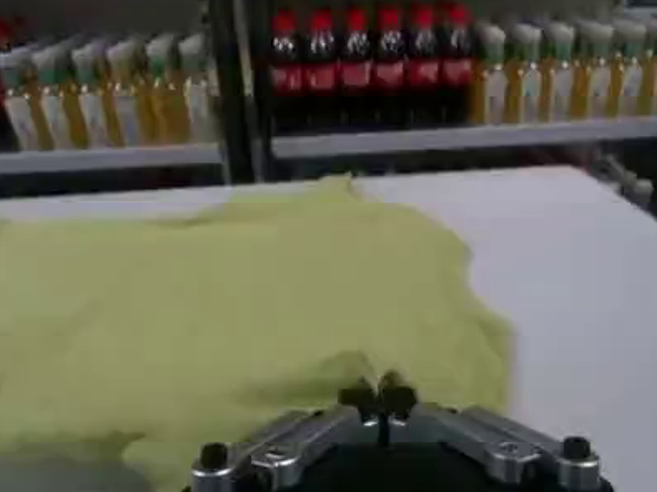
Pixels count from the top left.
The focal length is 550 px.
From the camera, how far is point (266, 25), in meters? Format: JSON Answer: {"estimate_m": 1.149}
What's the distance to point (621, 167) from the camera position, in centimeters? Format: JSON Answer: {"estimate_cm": 135.3}
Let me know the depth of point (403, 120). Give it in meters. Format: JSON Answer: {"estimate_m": 1.212}
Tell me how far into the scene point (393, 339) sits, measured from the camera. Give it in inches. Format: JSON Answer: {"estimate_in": 15.3}
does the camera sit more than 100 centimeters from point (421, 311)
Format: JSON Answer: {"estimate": false}
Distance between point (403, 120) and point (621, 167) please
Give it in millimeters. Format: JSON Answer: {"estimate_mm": 595}
